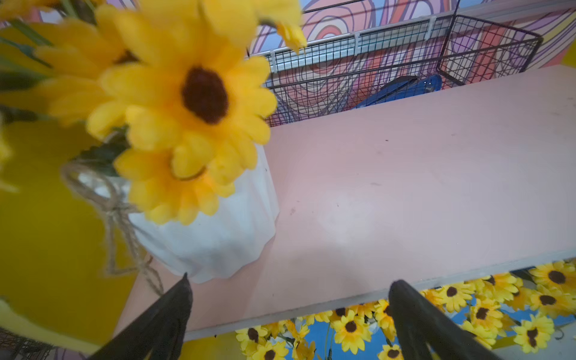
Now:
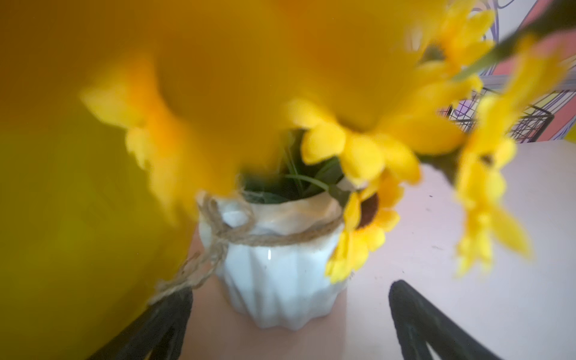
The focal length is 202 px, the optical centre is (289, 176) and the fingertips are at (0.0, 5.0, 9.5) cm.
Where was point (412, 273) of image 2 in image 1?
[348, 206]
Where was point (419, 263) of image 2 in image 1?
[354, 198]
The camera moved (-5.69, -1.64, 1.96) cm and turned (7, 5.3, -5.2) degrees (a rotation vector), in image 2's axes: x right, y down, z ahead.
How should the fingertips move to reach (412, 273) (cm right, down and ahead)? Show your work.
Match in image 1: (348, 206)
Lens distortion: small
Corrected for the turn = (348, 206) rotated by (-7, -5.3, 5.2) degrees = (325, 235)
Shift in x = 325 - 412 = -87 px
Pixels from centre = 325 - 289 = 36 px
Depth = (focal length * move right - pixels from centre * move ahead) / shift = (202 * (-5.69) - 36 * 1.96) / (-87) = (-1149.38 - 70.56) / (-87) = -1219.94 / (-87) = 14.0 cm
Right of the camera ≈ 8.5 cm
Down from the camera ≈ 6.3 cm
Offset = (right, down, depth) - fingertips = (8.5, 6.3, 14.0) - (0.0, 5.0, 9.5) = (8.5, 1.3, 4.5) cm
Would closing now pinch that exact spot? no
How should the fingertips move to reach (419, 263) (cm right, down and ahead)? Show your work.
Match in image 1: (354, 198)
Lens distortion: small
Corrected for the turn = (354, 198) rotated by (-7, -5.3, 5.2) degrees = (332, 228)
Shift in x = 332 - 419 = -87 px
Pixels from centre = 332 - 289 = 43 px
Depth = (focal length * move right - pixels from centre * move ahead) / shift = (202 * (-5.69) - 43 * 1.96) / (-87) = (-1149.38 - 84.28) / (-87) = -1233.66 / (-87) = 14.2 cm
Right of the camera ≈ 9.2 cm
Down from the camera ≈ 5.7 cm
Offset = (right, down, depth) - fingertips = (9.2, 5.7, 14.2) - (0.0, 5.0, 9.5) = (9.2, 0.7, 4.7) cm
Would closing now pinch that exact spot? no
